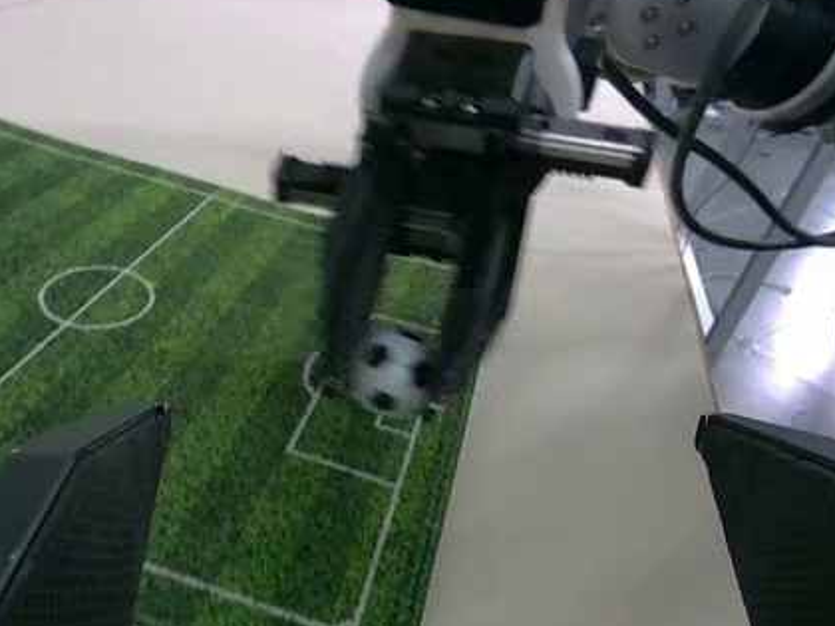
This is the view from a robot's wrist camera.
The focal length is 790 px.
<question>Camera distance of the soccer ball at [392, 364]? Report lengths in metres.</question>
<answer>0.190</answer>
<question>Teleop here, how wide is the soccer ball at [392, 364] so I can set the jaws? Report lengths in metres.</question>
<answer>0.019</answer>
